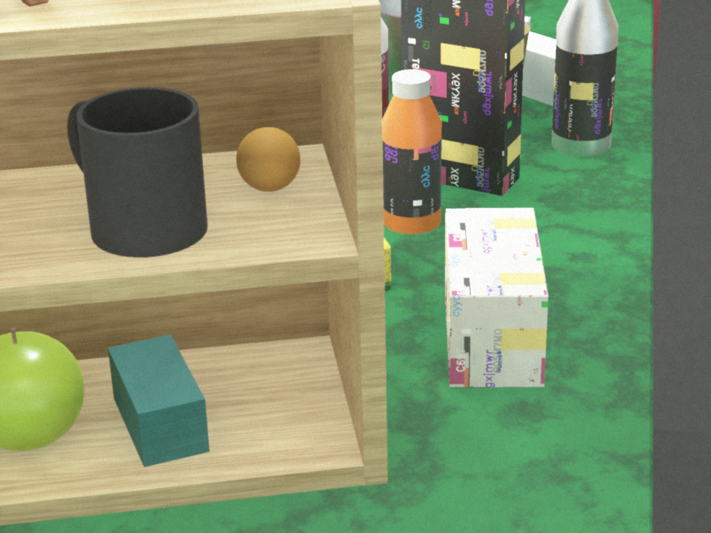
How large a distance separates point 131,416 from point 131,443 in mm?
24

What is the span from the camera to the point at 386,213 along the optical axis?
125.6 centimetres

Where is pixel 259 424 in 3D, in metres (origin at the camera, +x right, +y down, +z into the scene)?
(-0.062, 0.102, 0.993)

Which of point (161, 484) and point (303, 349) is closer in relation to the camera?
point (161, 484)

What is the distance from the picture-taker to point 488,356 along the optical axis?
1038mm

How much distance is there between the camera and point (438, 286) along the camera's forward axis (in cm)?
117.4

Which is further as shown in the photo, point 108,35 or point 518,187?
point 518,187

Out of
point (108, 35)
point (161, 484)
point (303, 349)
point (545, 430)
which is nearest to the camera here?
point (108, 35)

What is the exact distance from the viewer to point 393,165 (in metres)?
1.226

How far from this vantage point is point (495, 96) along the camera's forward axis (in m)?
1.266

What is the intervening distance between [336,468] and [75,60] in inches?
11.93

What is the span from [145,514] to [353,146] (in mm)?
266

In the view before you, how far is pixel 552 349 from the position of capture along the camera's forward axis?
3.581 ft

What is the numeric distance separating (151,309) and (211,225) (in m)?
0.160

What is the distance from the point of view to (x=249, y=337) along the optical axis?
42.44 inches

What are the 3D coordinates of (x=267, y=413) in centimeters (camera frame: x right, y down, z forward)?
(-5.7, 9.6, 100.3)

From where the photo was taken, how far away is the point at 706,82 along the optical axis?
10.350 ft
